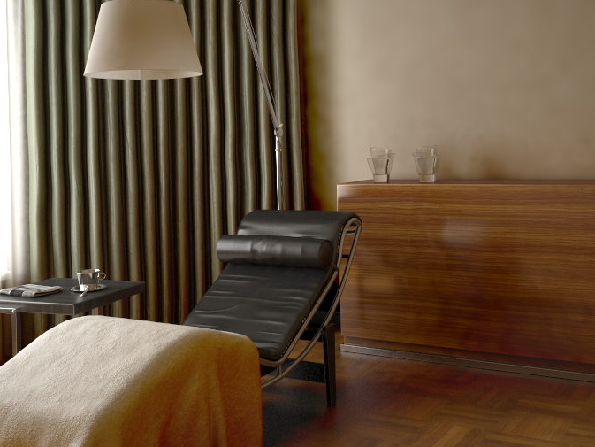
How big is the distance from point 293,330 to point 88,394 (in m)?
1.01

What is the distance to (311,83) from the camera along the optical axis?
15.5 ft

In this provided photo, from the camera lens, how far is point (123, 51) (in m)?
2.79

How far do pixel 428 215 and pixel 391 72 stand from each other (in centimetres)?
97

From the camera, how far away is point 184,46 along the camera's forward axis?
2.88m

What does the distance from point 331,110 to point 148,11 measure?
78.9 inches

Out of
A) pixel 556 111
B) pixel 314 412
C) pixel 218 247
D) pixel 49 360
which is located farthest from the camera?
pixel 556 111

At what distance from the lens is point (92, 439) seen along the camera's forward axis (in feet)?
7.60

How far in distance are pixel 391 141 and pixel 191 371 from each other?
225cm

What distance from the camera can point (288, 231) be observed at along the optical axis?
145 inches

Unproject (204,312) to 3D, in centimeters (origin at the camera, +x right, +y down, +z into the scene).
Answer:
(-41, 39, 351)

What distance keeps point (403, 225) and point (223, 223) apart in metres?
1.14

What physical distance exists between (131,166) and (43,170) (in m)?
0.46

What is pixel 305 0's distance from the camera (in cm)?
468

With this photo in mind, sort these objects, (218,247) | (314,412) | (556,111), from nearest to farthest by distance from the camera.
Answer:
1. (314,412)
2. (218,247)
3. (556,111)

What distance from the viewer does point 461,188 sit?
383 centimetres

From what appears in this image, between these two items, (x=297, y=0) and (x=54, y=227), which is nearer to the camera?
(x=54, y=227)

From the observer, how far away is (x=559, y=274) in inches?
143

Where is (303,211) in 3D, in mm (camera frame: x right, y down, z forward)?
(30, -56, 3751)

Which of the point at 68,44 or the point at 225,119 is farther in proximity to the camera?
the point at 225,119

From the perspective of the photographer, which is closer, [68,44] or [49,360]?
[49,360]

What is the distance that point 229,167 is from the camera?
449 centimetres

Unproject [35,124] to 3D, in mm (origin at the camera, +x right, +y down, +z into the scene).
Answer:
(-1404, -532, 4201)
